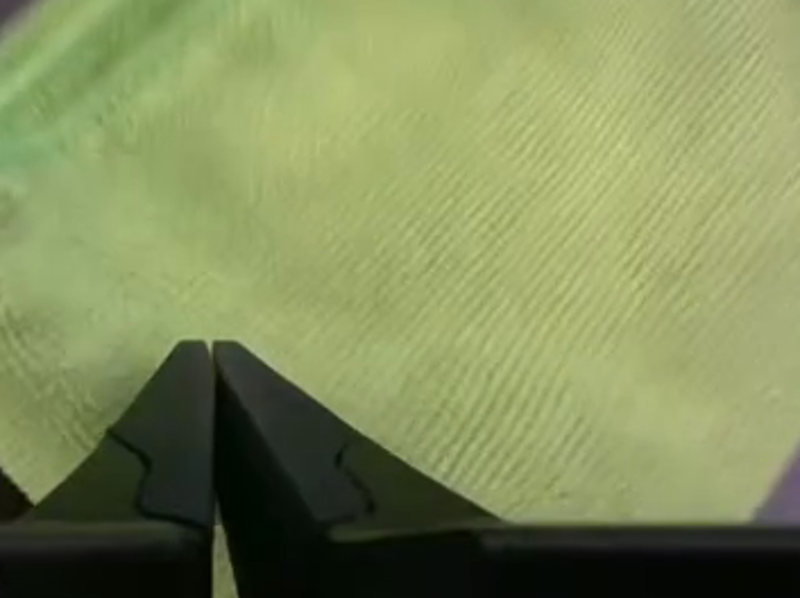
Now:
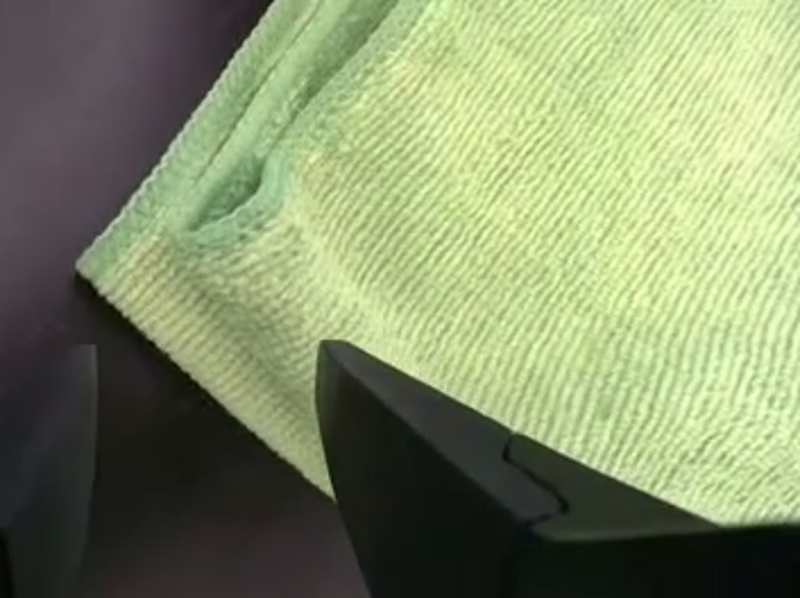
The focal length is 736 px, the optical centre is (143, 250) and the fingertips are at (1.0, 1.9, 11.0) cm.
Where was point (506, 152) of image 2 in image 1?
[317, 169]
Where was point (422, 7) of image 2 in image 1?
out of view
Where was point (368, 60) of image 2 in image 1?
[169, 48]
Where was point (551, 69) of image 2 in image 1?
[386, 85]
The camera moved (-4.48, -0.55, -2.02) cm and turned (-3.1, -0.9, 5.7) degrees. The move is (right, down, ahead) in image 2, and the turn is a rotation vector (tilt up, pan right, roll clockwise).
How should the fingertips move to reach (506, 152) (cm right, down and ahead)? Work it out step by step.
Match in image 1: (317, 169)
Lens distortion: small
Corrected for the turn = (317, 169) rotated by (3.1, 0.9, -5.7) degrees = (320, 110)
Parallax in x = 320 − 506 = -186 px
Pixels from centre = 320 − 143 = 177 px
Depth = (focal length × move right − pixels from centre × move ahead) ÷ parallax = (736 × (-4.48) − 177 × (-2.02)) ÷ (-186) = (-3297.28 − (-357.54)) ÷ (-186) = -2939.74 ÷ (-186) = 15.8 cm
Right of the camera = (x − centre x) × depth ÷ focal length = (506 − 143) × 15.8 ÷ 736 = 7.8 cm
Down from the camera = (y − centre y) × depth ÷ focal length = (152 − 250) × 15.8 ÷ 736 = -2.1 cm
Offset = (right, down, depth) − fingertips = (7.8, -2.1, 15.8) − (1.0, 1.9, 11.0) = (6.8, -4.0, 4.8) cm
Would closing now pinch that exact spot? no
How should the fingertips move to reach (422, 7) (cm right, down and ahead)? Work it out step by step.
Match in image 1: out of view, so can't triangulate
Estimated depth ≈ 15.7 cm
Right of the camera = (x − centre x) × depth ÷ focal length = (422 − 143) × 15.7 ÷ 736 = 6.0 cm
Down from the camera = (y − centre y) × depth ÷ focal length = (7 − 250) × 15.7 ÷ 736 = -5.2 cm
Offset = (right, down, depth) − fingertips = (6.0, -5.2, 15.7) − (1.0, 1.9, 11.0) = (5.0, -7.1, 4.7) cm
Would closing now pinch that exact spot? no
